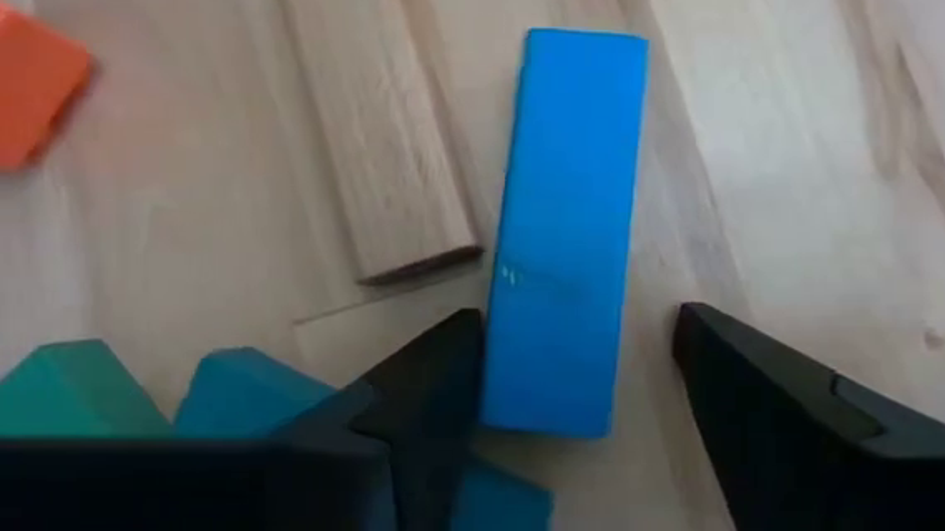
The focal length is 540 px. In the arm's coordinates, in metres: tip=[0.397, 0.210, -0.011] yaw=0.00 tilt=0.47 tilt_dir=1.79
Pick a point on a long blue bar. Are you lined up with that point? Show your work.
Long blue bar: pixel (565, 266)
Spot straight below the gripper: (588, 327)
Gap right in the image ≈ -0.003 m
Gap up in the image ≈ 0.011 m
Image right, in the arm's axes = (cos(yaw), sin(yaw)) = (cos(0.00), sin(0.00)) = (1.000, 0.000)
Image up, in the arm's axes = (-sin(yaw), cos(yaw)) = (0.000, 1.000)
Move = gap right × image right + gap up × image up = -0.003 × (1.000, 0.000) + 0.011 × (0.000, 1.000) = (-0.003, 0.011) m
Target = tip + move = (0.397, 0.210) + (-0.003, 0.011) = (0.394, 0.221) m
Distance to move = √((-0.003)² + 0.011²) = 0.011 m
Lined up (within 0.02 m)? 0.011 < 0.02, so yes
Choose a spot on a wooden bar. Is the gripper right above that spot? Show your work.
Wooden bar: pixel (374, 131)
Spot straight below the gripper: (588, 327)
Gap right in the image ≈ -0.042 m
Gap up in the image ≈ 0.038 m
Image right, in the arm's axes = (cos(yaw), sin(yaw)) = (cos(0.00), sin(0.00)) = (1.000, 0.000)
Image up, in the arm's axes = (-sin(yaw), cos(yaw)) = (0.000, 1.000)
Move = gap right × image right + gap up × image up = -0.042 × (1.000, 0.000) + 0.038 × (0.000, 1.000) = (-0.042, 0.038) m
Target = tip + move = (0.397, 0.210) + (-0.042, 0.038) = (0.355, 0.248) m
Distance to move = √((-0.042)² + 0.038²) = 0.057 m
Lined up (within 0.02 m)? 0.057 ≥ 0.02, so no
